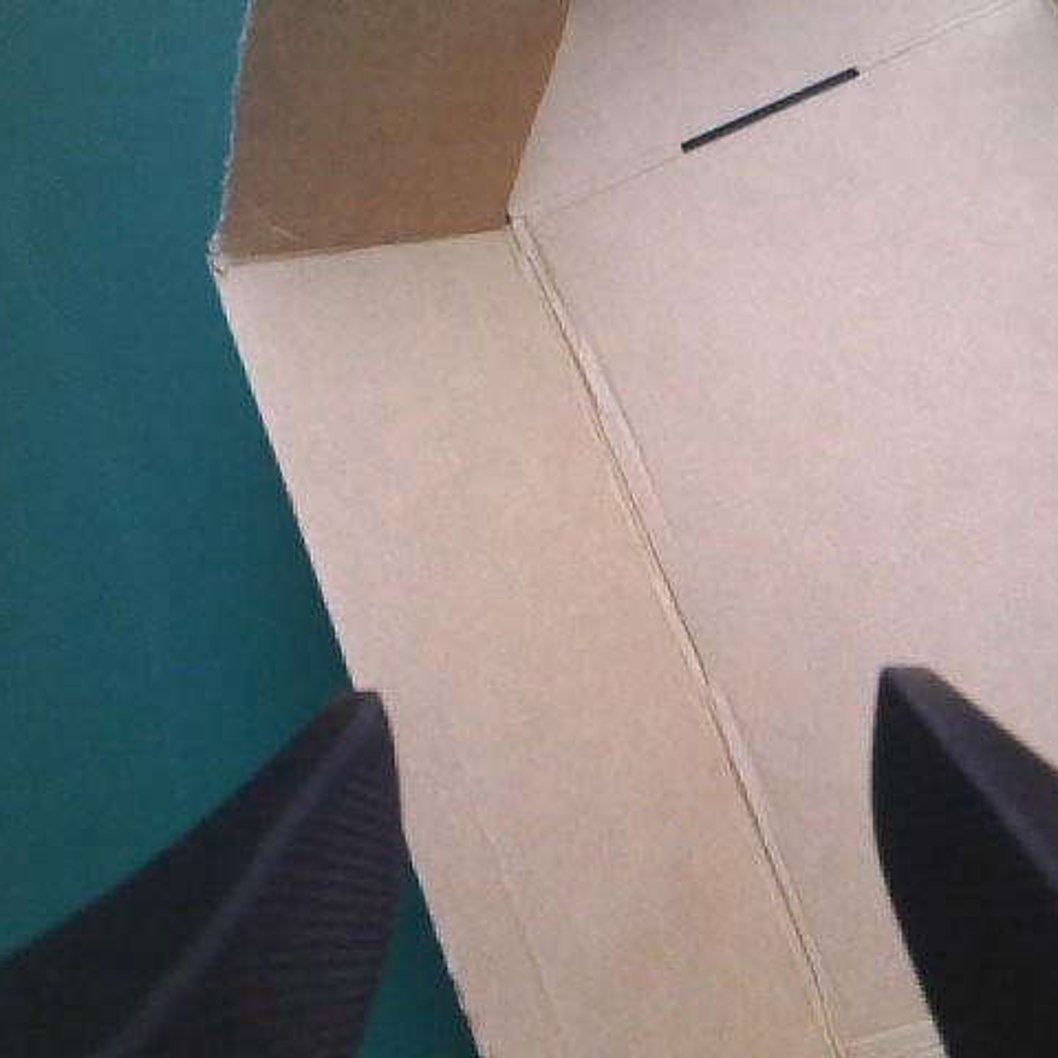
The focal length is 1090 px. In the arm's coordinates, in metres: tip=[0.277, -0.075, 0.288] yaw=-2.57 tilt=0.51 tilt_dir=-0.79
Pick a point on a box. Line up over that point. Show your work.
Box: at (933, 369)
Where the gripper would land: (709, 666)
Error right in the image: about 0.073 m
Error up in the image: about 0.089 m
Image right, in the arm's axes = (cos(yaw), sin(yaw)) = (cos(-2.57), sin(-2.57)) = (-0.841, -0.541)
Image up, in the arm's axes = (-sin(yaw), cos(yaw)) = (0.541, -0.841)
Move = error right * image right + error up * image up = 0.073 * (-0.841, -0.541) + 0.089 * (0.541, -0.841) = (-0.013, -0.114) m
New position = tip + move = (0.277, -0.075) + (-0.013, -0.114) = (0.264, -0.189) m
Length of the move = sqrt((-0.013)^2 + (-0.114)^2) = 0.115 m
Lined up to begin with (within 0.02 m)? 0.115 >= 0.02, so no
